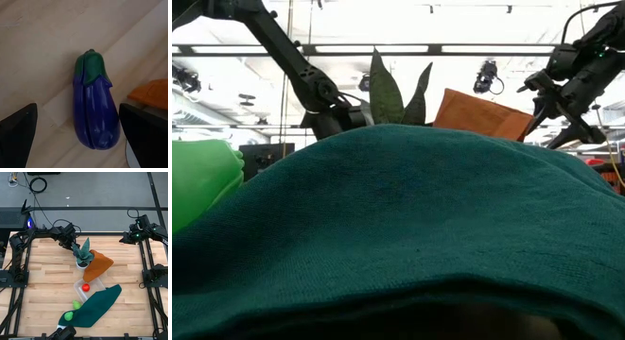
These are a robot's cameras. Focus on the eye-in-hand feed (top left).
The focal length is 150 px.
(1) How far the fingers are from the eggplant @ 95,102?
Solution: 2.0 centimeters
